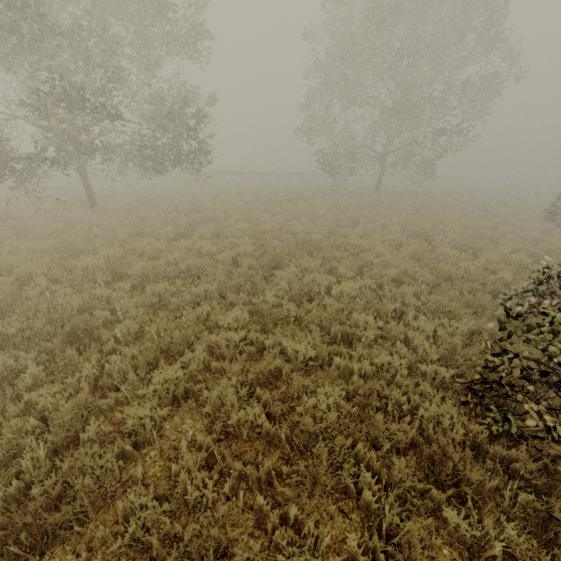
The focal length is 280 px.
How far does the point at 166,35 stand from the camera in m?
14.1

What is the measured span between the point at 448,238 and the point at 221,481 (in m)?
13.0

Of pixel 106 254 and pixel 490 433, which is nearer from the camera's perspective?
pixel 490 433

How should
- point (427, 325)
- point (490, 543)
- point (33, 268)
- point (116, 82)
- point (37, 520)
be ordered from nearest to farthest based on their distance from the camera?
point (37, 520), point (490, 543), point (427, 325), point (33, 268), point (116, 82)

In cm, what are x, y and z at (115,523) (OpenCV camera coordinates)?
(-173, 255, 296)

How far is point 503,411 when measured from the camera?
3.92 m

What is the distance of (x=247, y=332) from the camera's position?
5.95 metres

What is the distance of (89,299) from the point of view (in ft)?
20.0

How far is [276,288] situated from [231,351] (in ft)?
8.33

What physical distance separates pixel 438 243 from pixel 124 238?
1258cm

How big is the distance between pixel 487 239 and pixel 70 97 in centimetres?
1746

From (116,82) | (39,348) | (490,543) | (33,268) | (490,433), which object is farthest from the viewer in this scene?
(116,82)

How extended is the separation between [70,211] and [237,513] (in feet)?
46.6

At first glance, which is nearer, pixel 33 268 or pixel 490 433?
pixel 490 433

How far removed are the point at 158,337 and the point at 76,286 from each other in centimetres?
391

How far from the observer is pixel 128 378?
4651 mm

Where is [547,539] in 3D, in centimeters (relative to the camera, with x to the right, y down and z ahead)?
(271, 263, 286)

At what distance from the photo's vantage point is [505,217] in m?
18.0

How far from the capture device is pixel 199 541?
2516 mm

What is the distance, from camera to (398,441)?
3661 millimetres

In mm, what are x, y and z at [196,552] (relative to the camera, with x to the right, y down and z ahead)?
(-765, 2489, 2576)

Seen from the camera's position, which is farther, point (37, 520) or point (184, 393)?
point (184, 393)

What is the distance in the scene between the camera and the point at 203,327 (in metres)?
5.93
